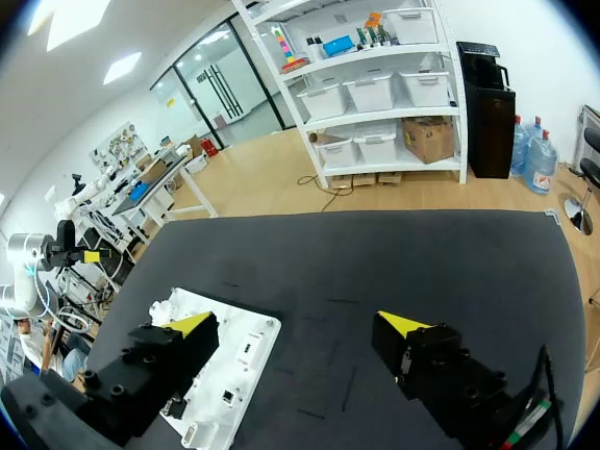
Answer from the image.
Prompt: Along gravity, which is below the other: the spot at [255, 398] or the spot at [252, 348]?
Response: The spot at [255, 398].

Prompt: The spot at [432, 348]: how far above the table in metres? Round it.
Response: Approximately 0.19 m.

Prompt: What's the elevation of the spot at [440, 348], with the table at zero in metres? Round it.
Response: Approximately 0.19 m.

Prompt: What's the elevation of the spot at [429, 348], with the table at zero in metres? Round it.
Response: Approximately 0.19 m.

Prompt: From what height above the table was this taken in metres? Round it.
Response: Approximately 0.27 m.

